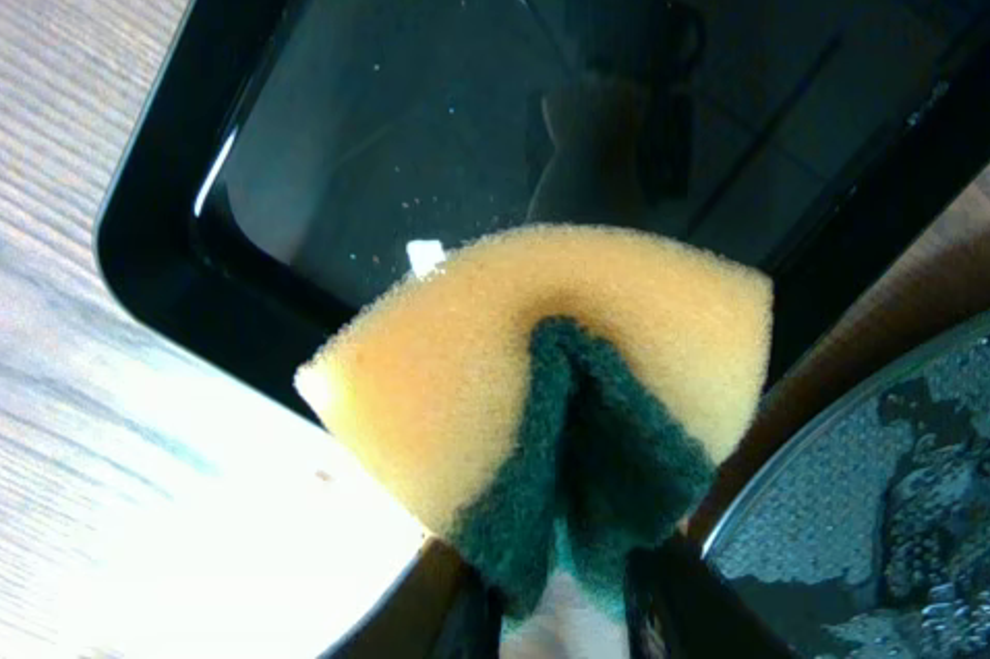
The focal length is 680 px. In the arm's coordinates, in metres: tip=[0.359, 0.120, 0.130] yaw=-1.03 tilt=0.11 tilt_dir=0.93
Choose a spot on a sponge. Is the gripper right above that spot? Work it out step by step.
Sponge: pixel (537, 361)
Spot straight below the gripper: (575, 245)
Offset right in the image ~ -0.002 m
Offset up in the image ~ 0.032 m (measured in the arm's xy plane; from this camera angle, the point appears below the landing spot)
Image right, in the arm's axes = (cos(yaw), sin(yaw)) = (cos(-1.03), sin(-1.03)) = (0.515, -0.857)
Image up, in the arm's axes = (-sin(yaw), cos(yaw)) = (0.857, 0.515)
Move = offset right * image right + offset up * image up = -0.002 * (0.515, -0.857) + 0.032 * (0.857, 0.515) = (0.026, 0.018) m
Target = tip + move = (0.359, 0.120) + (0.026, 0.018) = (0.385, 0.138) m
Distance to move = sqrt(0.026**2 + 0.018**2) = 0.032 m
Lined up (within 0.02 m)? 0.032 >= 0.02, so no
